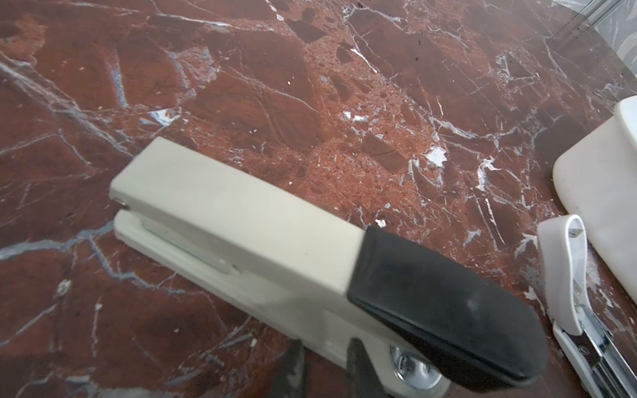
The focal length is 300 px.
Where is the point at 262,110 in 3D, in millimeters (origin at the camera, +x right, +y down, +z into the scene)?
(-32, -48, 172)

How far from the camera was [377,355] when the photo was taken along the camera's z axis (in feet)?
0.410

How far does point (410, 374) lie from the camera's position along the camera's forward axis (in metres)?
0.128

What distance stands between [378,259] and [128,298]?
91 millimetres

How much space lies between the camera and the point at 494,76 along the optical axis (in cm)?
30.4

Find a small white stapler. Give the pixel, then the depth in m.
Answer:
[569,290], 0.159 m

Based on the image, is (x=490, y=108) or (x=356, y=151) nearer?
(x=356, y=151)

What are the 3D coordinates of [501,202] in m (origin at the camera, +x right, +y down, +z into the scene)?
(0.133, 0.002, 0.214)

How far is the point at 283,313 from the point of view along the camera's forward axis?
118 mm

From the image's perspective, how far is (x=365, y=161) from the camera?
18.4 centimetres

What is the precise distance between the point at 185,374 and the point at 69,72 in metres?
0.137

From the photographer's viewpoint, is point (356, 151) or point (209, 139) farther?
point (356, 151)

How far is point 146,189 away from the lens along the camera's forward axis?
0.318 feet

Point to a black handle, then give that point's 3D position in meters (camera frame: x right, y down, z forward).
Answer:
(448,308), at (0.038, 0.030, 0.088)

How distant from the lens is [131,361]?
4.13 inches

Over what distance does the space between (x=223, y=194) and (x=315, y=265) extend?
0.038 meters

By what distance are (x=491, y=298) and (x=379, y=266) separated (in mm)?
36

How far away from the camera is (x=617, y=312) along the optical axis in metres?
0.206
